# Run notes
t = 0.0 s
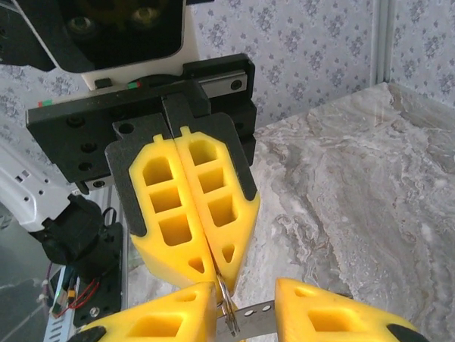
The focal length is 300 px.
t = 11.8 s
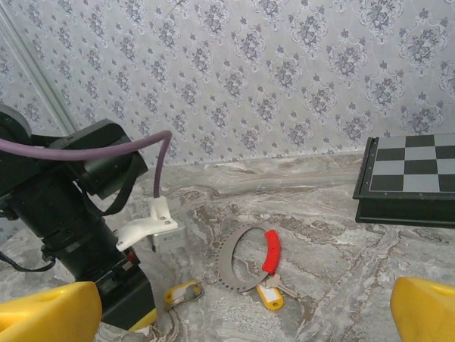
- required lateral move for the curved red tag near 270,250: right
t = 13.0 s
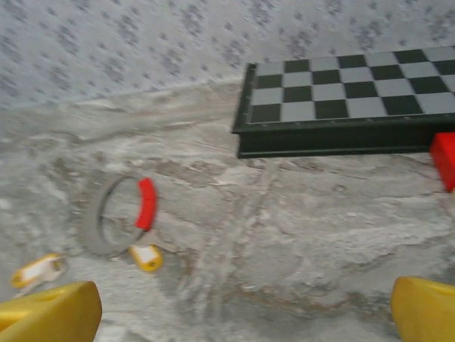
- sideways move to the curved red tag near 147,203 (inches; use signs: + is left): 4.3
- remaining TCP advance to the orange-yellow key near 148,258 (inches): 6.5
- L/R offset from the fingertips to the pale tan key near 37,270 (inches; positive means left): 8.5
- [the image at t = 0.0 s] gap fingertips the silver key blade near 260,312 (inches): 0.7
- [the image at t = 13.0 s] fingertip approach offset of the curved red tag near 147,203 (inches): 9.0
